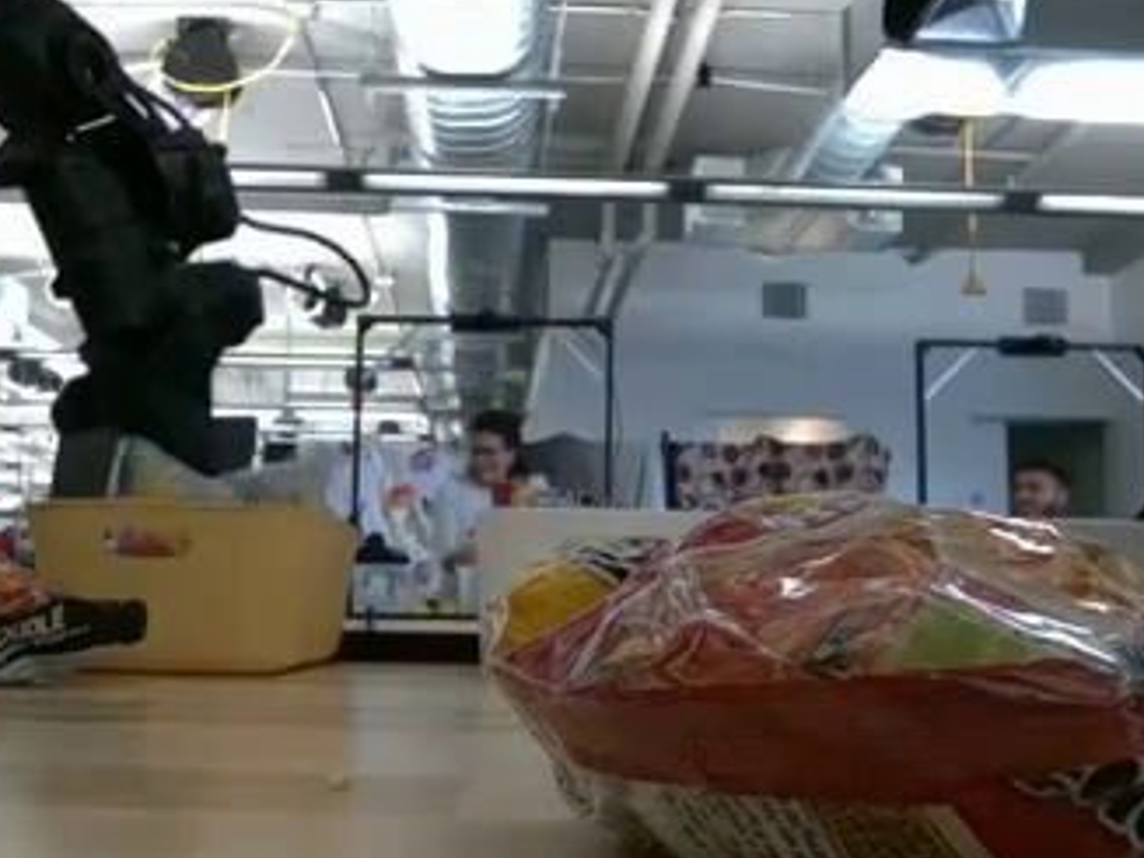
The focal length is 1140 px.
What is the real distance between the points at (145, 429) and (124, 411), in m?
0.015
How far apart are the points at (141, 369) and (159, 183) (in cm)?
14.0
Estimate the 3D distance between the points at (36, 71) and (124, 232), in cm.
9.4
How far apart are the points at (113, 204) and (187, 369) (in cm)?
10.4
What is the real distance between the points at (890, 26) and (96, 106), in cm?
43.8
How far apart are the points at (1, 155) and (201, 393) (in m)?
0.168
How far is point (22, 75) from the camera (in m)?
0.626
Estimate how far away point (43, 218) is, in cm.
65.4
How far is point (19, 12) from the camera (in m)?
0.623
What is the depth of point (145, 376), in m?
0.634
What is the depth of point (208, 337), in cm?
65.7
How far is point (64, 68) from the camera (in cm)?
63.8
